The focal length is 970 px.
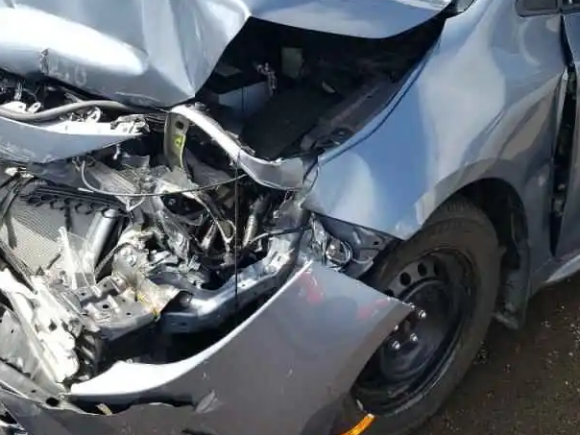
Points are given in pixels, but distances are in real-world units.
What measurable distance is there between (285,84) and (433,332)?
31.7 inches

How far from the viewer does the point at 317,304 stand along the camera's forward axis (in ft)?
7.02

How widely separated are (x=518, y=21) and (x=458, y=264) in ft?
2.20

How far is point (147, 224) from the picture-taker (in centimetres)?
233

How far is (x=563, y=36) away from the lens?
8.65 ft

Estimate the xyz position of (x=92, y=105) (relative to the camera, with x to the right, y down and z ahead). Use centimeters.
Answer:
(-47, -27, 235)

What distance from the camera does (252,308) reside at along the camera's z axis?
2.19 m

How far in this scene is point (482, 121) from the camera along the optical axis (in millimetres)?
2425

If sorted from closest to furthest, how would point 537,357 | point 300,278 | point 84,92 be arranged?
point 300,278 → point 84,92 → point 537,357

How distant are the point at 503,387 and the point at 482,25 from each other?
1.18 meters

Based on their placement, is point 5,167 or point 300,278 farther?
point 5,167

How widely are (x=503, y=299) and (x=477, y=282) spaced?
0.21 metres

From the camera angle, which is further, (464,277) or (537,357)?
(537,357)

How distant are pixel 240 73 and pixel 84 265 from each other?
0.63m

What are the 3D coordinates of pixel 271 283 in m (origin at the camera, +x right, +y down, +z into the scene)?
(-0.04, 0.15, 2.18)

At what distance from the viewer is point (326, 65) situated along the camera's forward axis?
2545 millimetres

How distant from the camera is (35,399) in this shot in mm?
2173

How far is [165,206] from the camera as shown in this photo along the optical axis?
7.49 feet

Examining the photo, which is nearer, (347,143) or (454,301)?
(347,143)

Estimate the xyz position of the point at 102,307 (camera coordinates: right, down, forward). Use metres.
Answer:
(-0.41, 0.20, 2.18)

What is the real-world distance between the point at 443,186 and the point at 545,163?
20.0 inches

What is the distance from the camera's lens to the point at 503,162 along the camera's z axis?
2.52m

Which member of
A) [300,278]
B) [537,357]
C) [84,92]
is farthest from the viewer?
[537,357]
